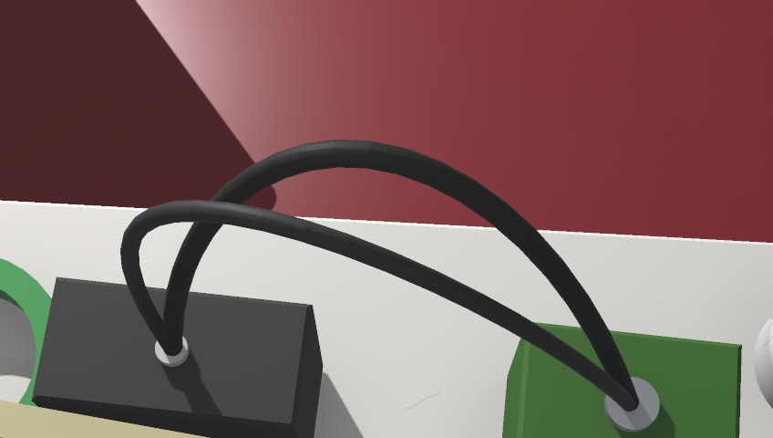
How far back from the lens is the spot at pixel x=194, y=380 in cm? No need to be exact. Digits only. 55
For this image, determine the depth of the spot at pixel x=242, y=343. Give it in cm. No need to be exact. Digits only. 56
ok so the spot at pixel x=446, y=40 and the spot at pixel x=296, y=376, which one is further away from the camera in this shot spot at pixel x=446, y=40
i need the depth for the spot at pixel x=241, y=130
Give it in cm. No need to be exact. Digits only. 147
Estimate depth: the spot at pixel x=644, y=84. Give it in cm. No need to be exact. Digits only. 149
